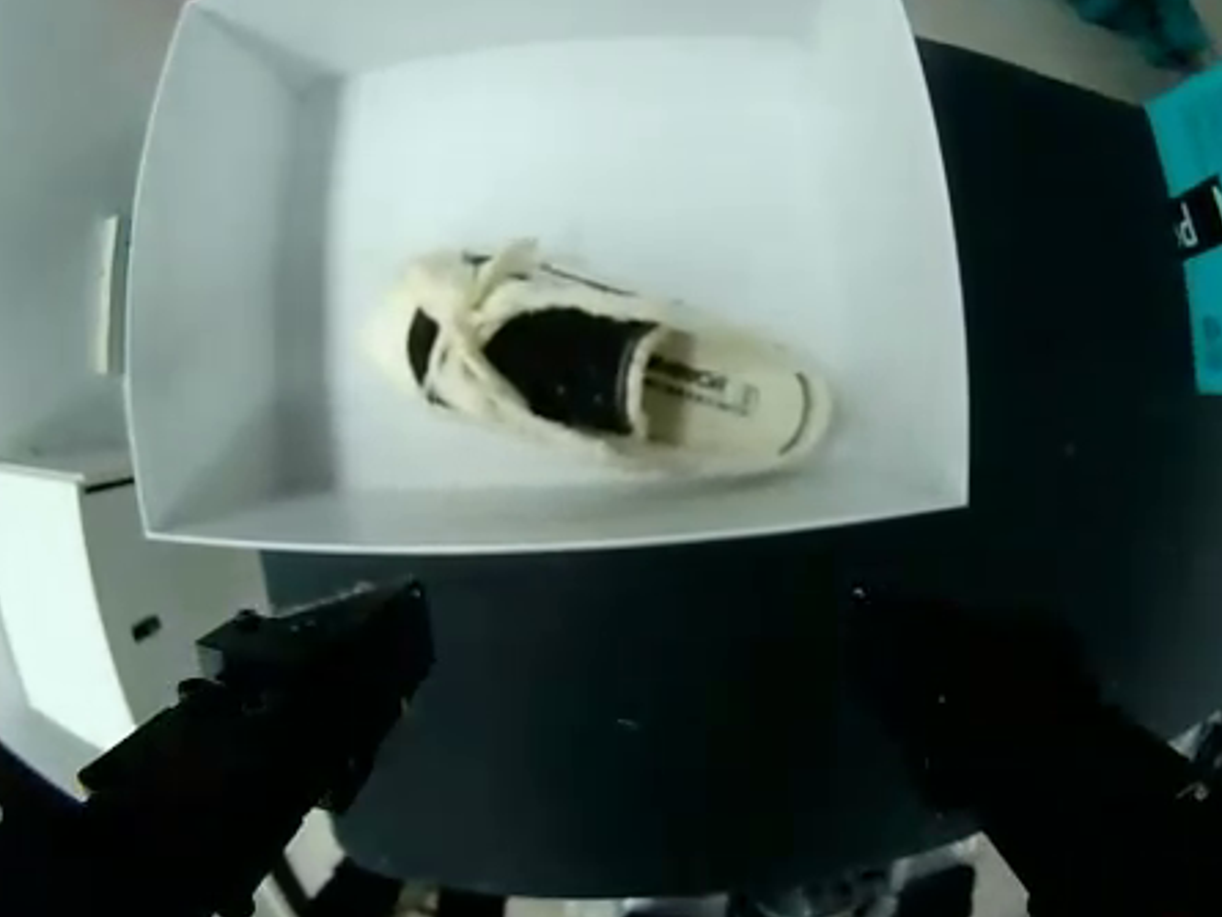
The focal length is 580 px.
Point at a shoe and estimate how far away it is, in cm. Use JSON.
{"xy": [542, 352], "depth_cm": 27.7}
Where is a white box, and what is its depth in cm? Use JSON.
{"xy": [663, 86], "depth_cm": 34.1}
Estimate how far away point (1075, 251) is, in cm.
34.8
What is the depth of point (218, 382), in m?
0.279
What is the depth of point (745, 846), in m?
0.349
